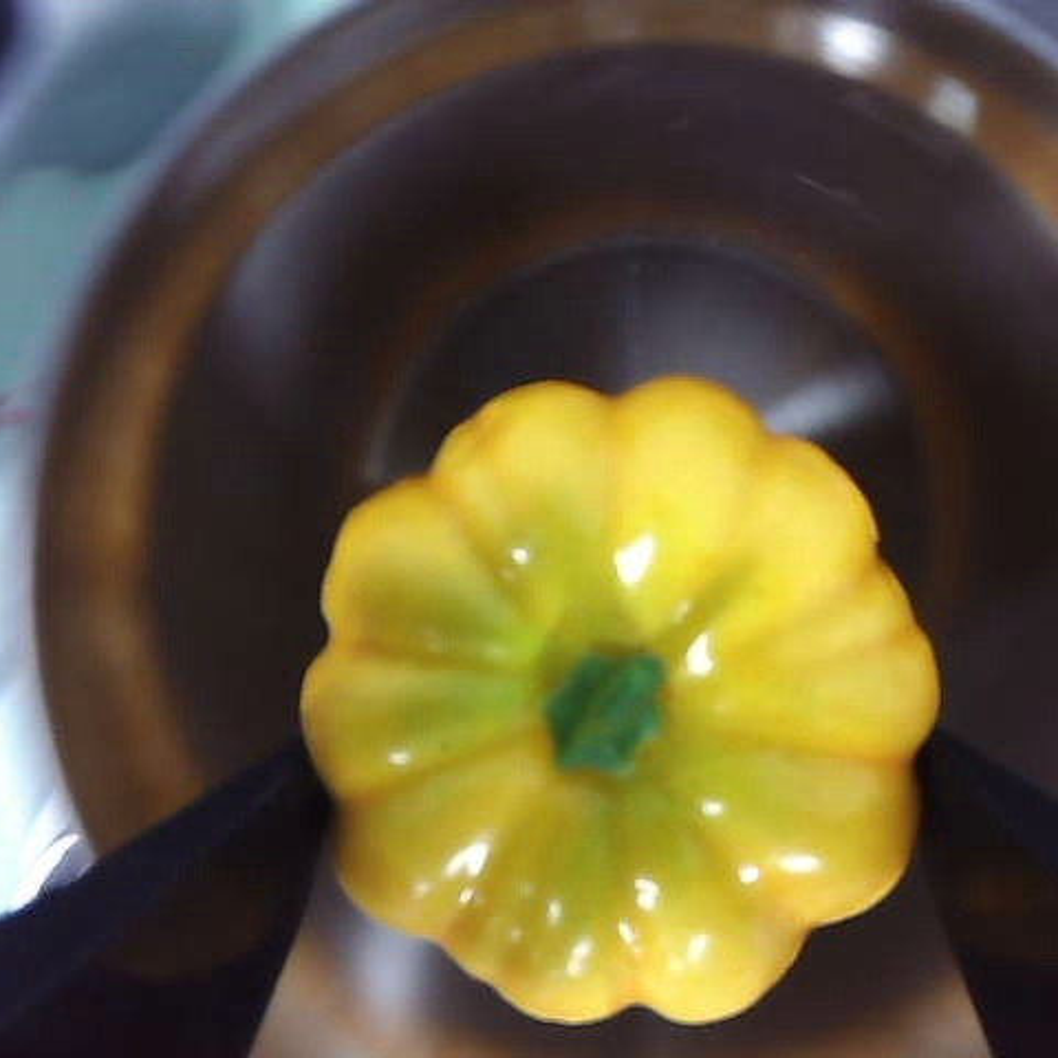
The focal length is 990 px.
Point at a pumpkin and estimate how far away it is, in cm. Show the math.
Position in the image: (624, 697)
Endpoints: (303, 699), (935, 699)
Size in the image = 935 - 303 = 632 px
True size ≈ 6.5 cm
Depth = focal length * true size / size in the image = 990 * 6.5 / 632 = 10.2 cm
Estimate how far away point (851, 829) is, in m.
0.097
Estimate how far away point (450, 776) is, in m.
0.099
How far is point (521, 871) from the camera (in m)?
0.097
